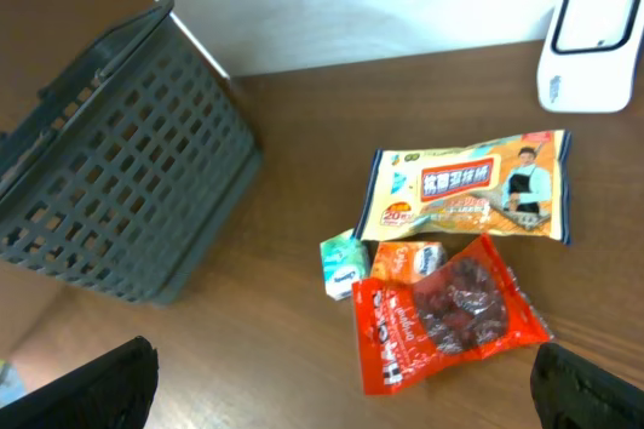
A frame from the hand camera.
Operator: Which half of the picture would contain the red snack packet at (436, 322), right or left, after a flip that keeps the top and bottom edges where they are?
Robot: left
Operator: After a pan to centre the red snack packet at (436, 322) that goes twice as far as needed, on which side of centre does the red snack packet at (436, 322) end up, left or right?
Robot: left
